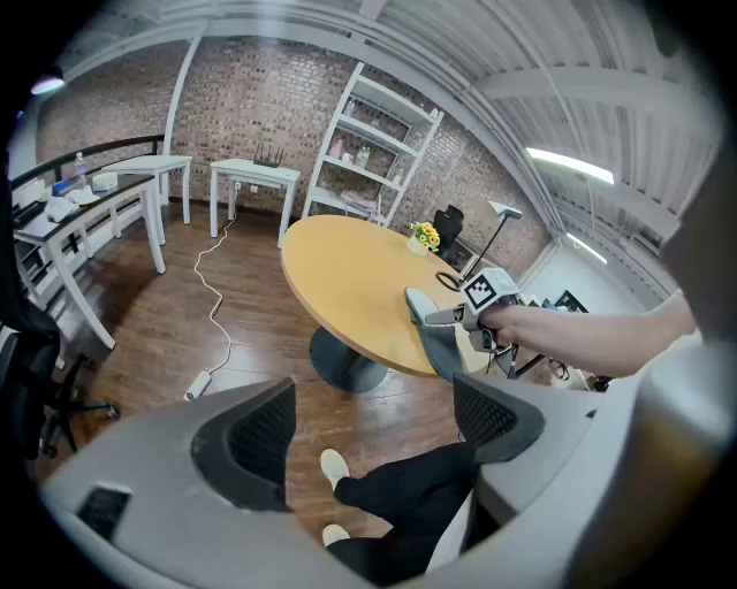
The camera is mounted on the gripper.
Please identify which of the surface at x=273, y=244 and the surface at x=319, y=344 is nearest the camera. the surface at x=319, y=344
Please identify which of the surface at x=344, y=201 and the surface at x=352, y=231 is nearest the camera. the surface at x=352, y=231
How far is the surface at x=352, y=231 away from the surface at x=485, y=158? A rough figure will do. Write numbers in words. three hundred twenty-eight centimetres
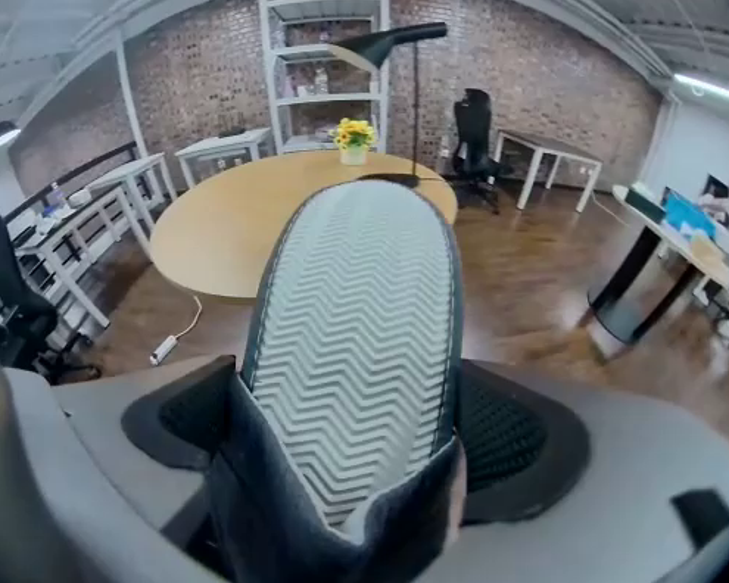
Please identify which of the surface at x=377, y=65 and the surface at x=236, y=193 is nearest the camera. the surface at x=377, y=65
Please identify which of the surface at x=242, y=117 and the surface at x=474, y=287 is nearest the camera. the surface at x=474, y=287
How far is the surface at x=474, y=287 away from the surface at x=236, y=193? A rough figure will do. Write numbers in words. one hundred forty-seven centimetres
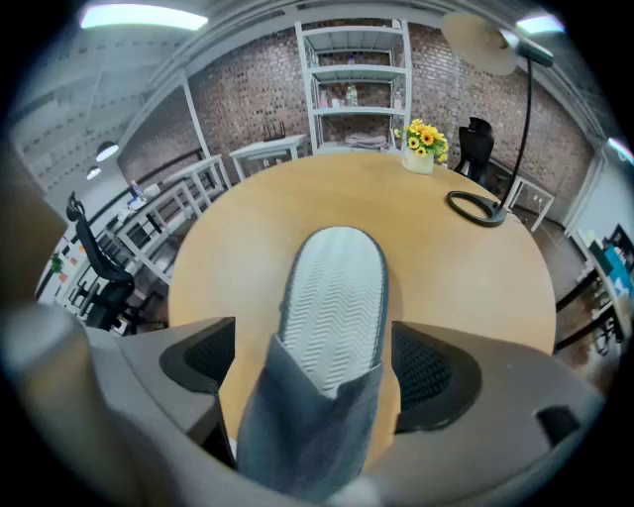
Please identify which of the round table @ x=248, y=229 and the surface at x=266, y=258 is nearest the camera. the surface at x=266, y=258
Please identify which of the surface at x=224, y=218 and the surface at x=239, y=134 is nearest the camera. the surface at x=224, y=218
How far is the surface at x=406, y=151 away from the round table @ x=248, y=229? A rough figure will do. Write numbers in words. fifty-nine centimetres
